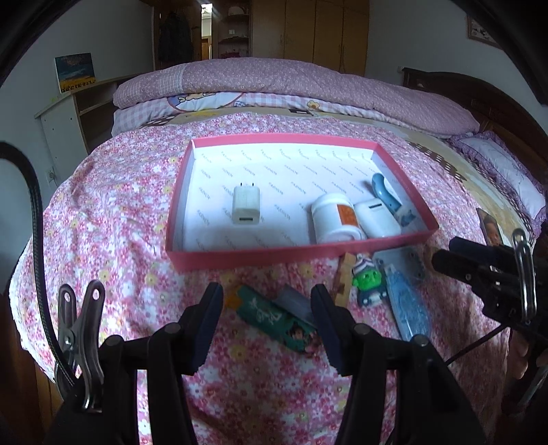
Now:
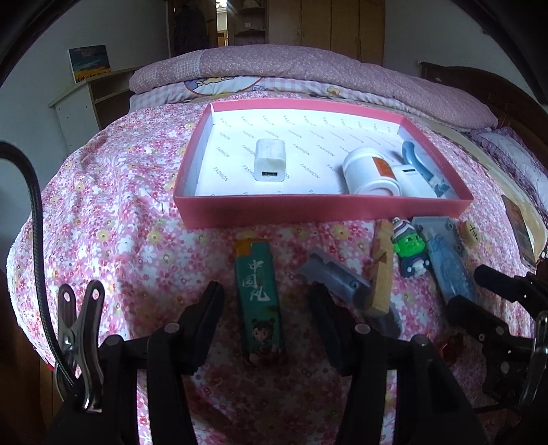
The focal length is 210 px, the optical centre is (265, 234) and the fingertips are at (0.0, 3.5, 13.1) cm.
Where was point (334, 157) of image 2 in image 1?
[306, 195]
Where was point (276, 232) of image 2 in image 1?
[252, 274]
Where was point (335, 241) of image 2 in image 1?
[302, 280]
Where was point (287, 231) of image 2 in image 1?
[261, 272]
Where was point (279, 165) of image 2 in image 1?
[254, 213]
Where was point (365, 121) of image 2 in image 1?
[339, 149]
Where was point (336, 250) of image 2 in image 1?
[302, 287]
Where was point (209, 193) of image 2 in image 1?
[194, 241]
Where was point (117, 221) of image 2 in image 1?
[115, 262]
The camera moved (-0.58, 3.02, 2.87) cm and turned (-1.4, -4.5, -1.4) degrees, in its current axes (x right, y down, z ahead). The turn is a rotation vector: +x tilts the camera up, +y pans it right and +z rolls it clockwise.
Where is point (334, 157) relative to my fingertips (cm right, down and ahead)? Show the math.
In image 1: (306, 195)
Lens distortion: too large to triangulate
Estimated depth ≈ 19.5 cm
Right of the camera ≈ 7.0 cm
Down from the camera ≈ -7.8 cm
Offset = (right, down, depth) - fingertips = (7.0, -7.8, 19.5) - (0.0, 3.5, 13.1) = (7.0, -11.3, 6.4) cm
Would closing now pinch that exact spot? no
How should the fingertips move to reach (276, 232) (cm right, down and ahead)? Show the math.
In image 1: (252, 274)
Lens distortion: small
Corrected for the turn = (252, 274) rotated by (1.4, 4.5, 1.4) degrees = (268, 269)
Disparity in y = 269 - 232 = 37 px
Pixels from centre = 269 - 234 = 35 px
Depth = (focal length · move down - pixels from centre · move ahead) / disparity = (210 · 3.02 - 35 · 2.87) / 37 = (634.2 - 100.45) / 37 = 533.75 / 37 = 14.4 cm
Right of the camera = (x - centre x) · depth / focal length = (276 - 265) · 14.4 / 210 = 0.8 cm
Down from the camera = (y - centre y) · depth / focal length = (232 - 234) · 14.4 / 210 = -0.1 cm
Offset = (right, down, depth) - fingertips = (0.8, -0.1, 14.4) - (0.0, 3.5, 13.1) = (0.8, -3.6, 1.3) cm
Would closing now pinch that exact spot? no
